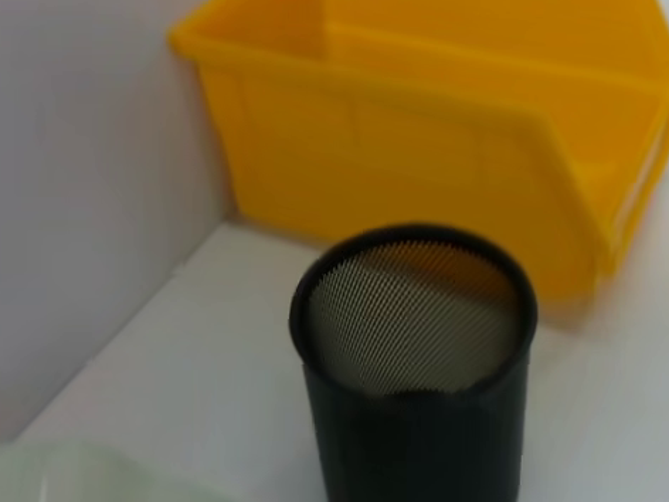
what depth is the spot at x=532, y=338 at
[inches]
About 11 in from the camera.
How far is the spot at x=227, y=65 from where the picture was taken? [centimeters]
Close to 40 cm.
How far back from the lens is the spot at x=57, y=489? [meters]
0.32 m from the camera.
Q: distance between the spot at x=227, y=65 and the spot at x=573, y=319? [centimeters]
It's about 20 cm.
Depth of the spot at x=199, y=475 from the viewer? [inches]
Maybe 15 in.
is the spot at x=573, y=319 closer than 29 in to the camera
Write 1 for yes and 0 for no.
1
